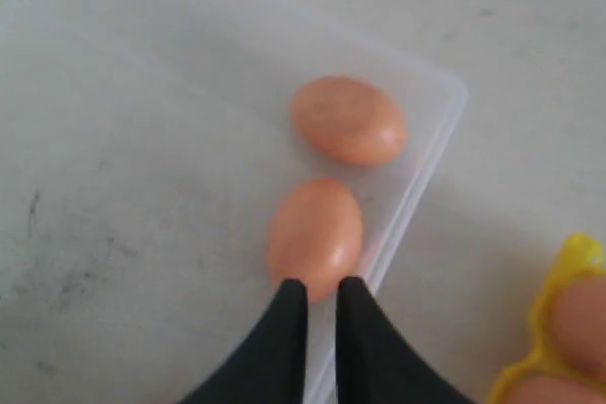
Carrying the brown egg at (348,120) to the yellow tray at (581,257) means a horizontal move to the right in the frame.
Looking at the image, the yellow tray at (581,257) is positioned relative to the brown egg at (348,120) in this vertical direction: down.
